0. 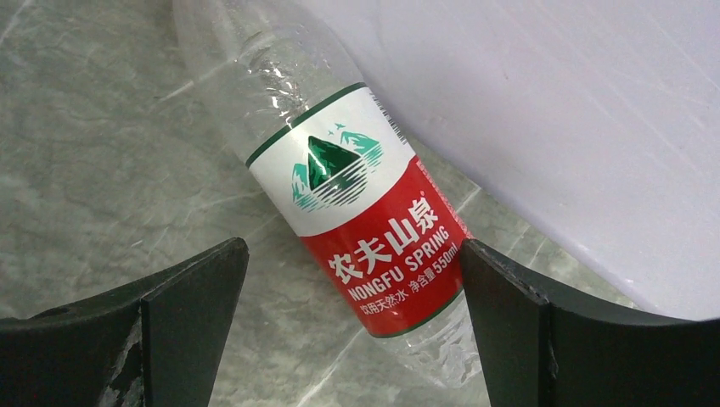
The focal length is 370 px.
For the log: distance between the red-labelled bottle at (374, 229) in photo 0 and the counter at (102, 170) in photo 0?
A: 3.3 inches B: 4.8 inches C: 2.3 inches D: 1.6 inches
B
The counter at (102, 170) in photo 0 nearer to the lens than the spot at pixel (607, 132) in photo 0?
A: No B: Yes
B
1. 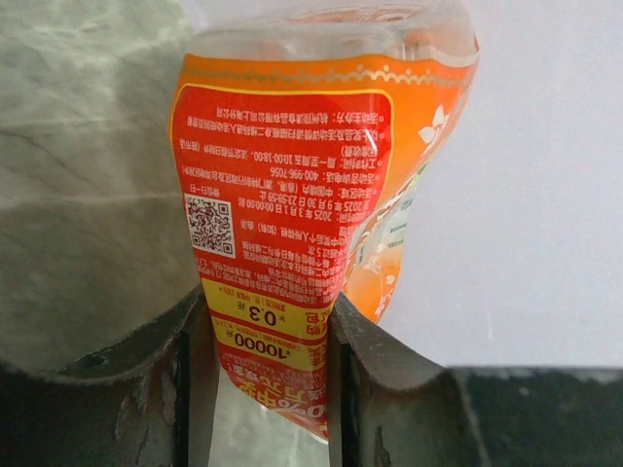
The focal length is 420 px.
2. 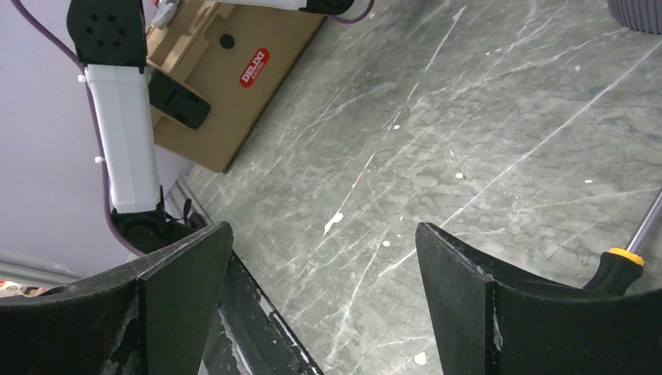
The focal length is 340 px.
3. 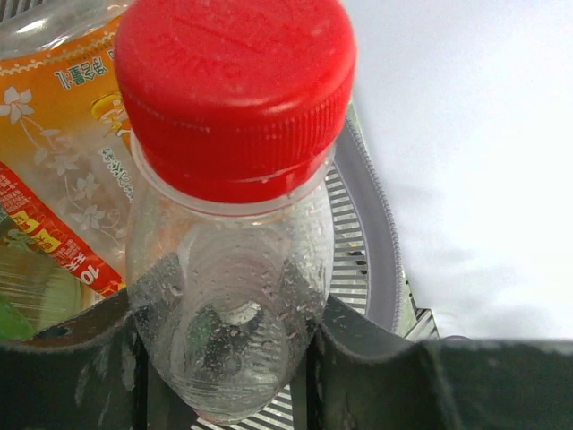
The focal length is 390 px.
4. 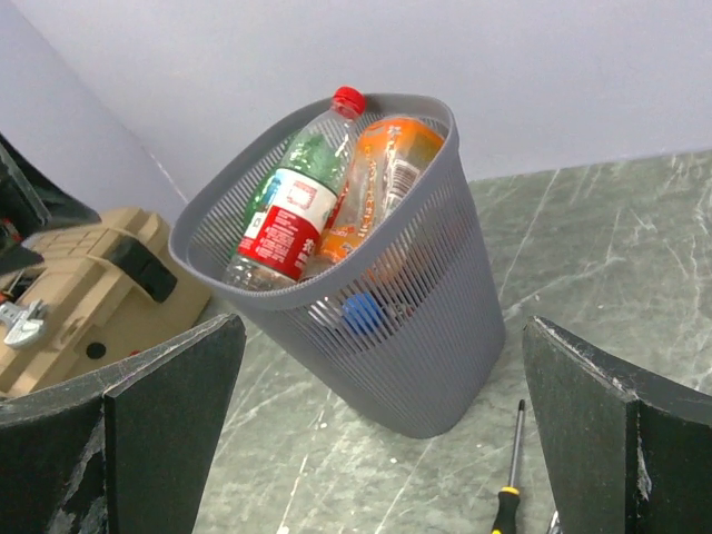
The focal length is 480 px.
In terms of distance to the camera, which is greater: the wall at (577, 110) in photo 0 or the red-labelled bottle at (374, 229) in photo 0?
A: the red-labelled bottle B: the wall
B
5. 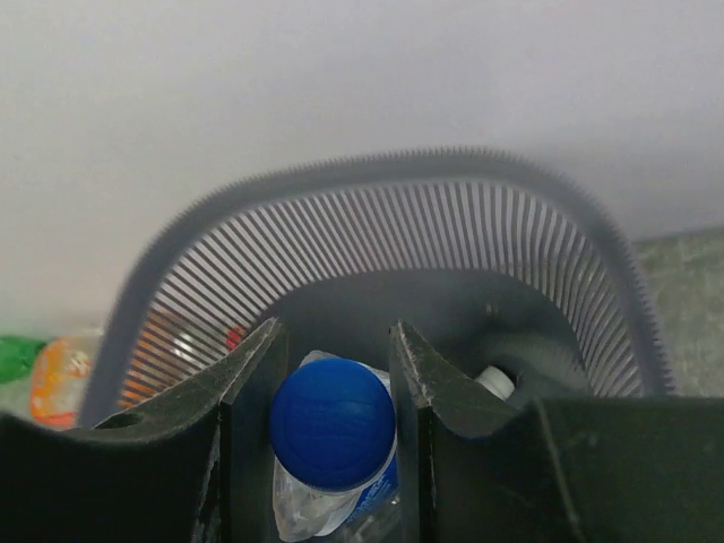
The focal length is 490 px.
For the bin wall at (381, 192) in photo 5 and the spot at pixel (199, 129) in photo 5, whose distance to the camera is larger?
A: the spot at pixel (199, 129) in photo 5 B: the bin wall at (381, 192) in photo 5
A
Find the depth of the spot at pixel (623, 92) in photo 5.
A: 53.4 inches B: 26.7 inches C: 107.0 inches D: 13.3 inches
D
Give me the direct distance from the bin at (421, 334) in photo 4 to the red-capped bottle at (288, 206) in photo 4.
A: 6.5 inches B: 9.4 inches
A
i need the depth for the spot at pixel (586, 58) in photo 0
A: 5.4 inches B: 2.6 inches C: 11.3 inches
C
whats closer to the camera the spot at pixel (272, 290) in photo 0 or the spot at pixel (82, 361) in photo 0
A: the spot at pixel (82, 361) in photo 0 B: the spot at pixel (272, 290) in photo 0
A
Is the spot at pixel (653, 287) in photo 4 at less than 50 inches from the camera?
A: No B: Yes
B
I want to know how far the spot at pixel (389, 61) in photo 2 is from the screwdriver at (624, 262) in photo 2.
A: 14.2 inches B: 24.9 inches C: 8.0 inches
A
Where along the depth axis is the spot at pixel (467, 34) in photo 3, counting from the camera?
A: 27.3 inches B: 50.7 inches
A
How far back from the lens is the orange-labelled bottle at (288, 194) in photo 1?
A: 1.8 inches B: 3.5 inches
B
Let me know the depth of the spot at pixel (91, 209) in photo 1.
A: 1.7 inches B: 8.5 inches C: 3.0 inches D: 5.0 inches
D
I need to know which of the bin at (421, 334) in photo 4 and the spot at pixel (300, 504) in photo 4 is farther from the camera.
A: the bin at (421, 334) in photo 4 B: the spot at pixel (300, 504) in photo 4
B
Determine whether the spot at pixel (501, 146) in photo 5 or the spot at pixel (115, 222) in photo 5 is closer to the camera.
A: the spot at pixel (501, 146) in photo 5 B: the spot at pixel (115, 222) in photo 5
A
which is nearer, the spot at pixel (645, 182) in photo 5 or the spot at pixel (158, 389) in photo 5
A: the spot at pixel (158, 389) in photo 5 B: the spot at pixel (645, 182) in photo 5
A
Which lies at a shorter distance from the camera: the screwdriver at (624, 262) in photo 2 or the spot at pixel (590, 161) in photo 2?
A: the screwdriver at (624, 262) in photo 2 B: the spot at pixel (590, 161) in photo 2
A
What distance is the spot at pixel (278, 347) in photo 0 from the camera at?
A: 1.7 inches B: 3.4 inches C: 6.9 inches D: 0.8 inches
C
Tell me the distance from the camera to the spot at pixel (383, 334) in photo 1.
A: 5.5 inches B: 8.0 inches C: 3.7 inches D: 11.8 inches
C
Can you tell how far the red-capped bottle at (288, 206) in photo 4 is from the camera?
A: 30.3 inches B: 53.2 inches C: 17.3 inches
C
